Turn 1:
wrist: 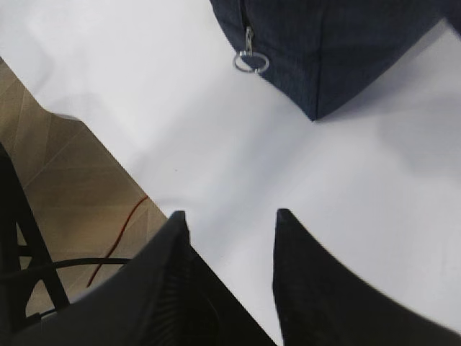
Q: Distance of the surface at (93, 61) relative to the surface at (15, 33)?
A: About 5.7 inches apart.
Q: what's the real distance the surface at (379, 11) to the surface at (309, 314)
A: They're about 7.5 inches apart.
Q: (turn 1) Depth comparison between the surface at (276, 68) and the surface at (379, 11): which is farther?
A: It would be the surface at (276, 68).
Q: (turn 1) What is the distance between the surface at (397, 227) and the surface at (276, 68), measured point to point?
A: Estimated: 6.5 inches.
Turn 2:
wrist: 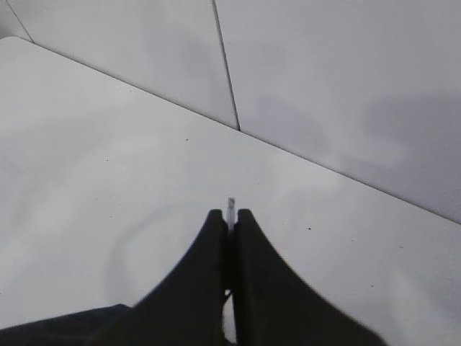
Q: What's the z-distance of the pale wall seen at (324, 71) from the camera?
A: Roughly 10.9 inches.
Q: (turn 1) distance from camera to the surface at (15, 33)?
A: 18.8 inches, roughly.
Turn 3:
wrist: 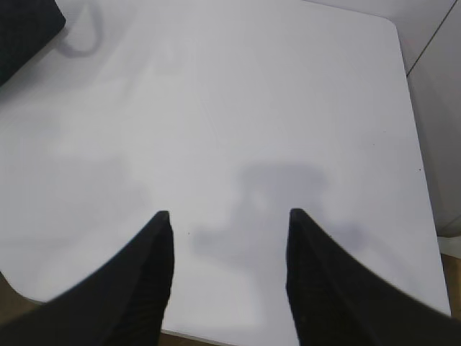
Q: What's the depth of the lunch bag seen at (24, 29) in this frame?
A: The depth is 17.9 inches.
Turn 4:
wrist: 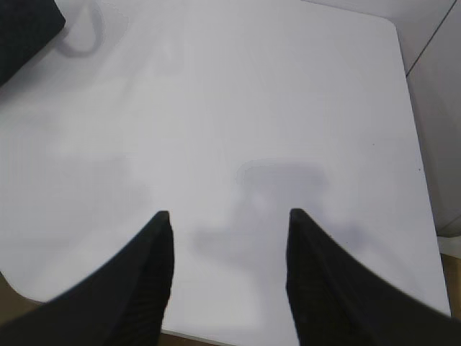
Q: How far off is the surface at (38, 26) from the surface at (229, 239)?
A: I get 15.1 inches.
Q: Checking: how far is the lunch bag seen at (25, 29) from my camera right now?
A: Close to 18.0 inches.
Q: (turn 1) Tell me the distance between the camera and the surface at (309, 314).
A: 2.8 inches or so.
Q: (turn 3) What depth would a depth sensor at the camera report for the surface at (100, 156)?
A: Maybe 16.1 inches.
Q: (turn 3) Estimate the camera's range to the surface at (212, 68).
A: I'd estimate 20.5 inches.
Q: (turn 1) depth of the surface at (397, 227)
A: It's about 11.3 inches away.
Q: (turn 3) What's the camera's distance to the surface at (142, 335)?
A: 3.0 inches from the camera.
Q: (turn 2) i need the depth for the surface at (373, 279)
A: About 11.5 inches.
